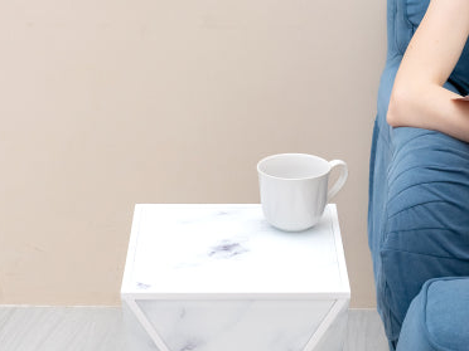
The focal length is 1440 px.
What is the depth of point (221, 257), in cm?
193.8
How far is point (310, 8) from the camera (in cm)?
243.2
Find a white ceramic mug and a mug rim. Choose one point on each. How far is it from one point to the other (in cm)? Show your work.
White ceramic mug: pixel (296, 189), depth: about 194.3 cm
Mug rim: pixel (291, 155), depth: about 203.3 cm
Offset in the image plane: about 5.6 cm
Depth offset = 203.3 - 194.3 = 9.0 cm
Distance = sqrt(offset in the image plane^2 + depth offset^2) = sqrt(5.6^2 + 9.0^2) = 10.6 cm
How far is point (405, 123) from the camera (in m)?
2.048
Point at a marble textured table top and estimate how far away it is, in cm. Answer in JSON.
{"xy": [231, 254], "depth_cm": 194.5}
